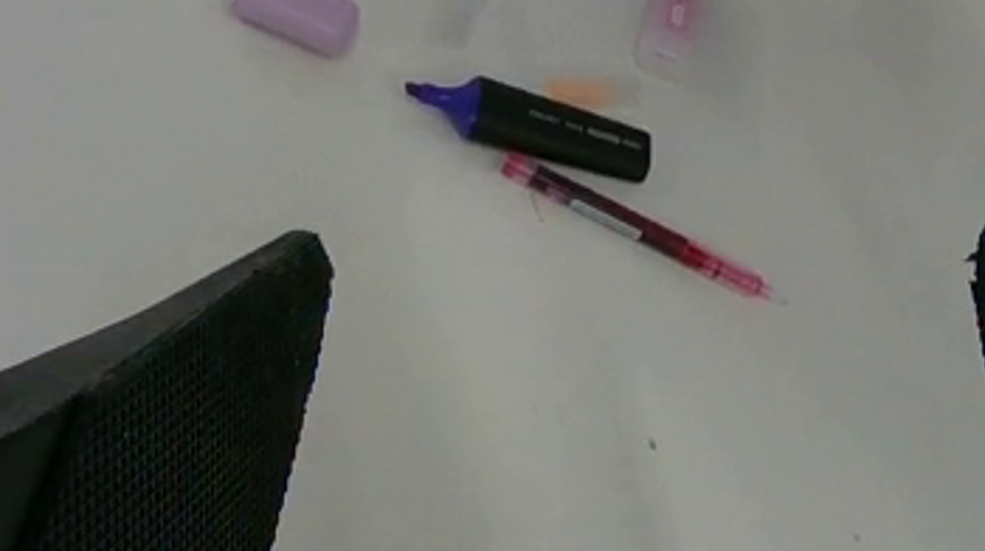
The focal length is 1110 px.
Input: When the small purple cap at (280, 4) is dragged toward the photo's centre, which side of it trails, right or left?
Output: left
Input: For the small purple cap at (280, 4) to come late in a sideways sweep across the picture, which side should the sweep start on, left or right?
Output: right
